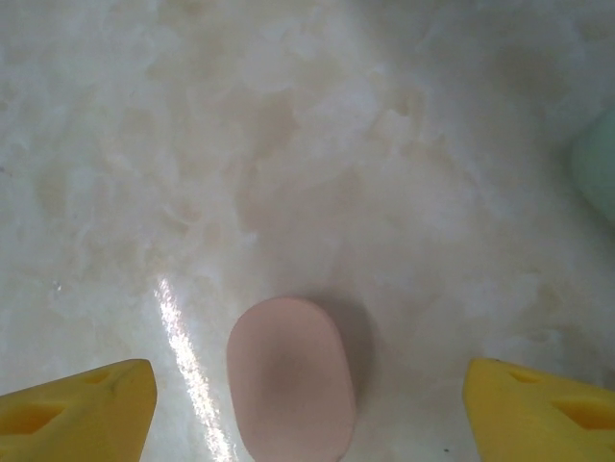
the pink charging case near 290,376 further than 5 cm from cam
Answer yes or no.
Yes

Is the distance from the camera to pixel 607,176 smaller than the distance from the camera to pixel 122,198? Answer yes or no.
Yes

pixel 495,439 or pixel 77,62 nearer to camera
Pixel 495,439

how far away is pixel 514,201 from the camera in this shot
Around 14.8 cm

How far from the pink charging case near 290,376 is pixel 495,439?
Around 6.5 cm

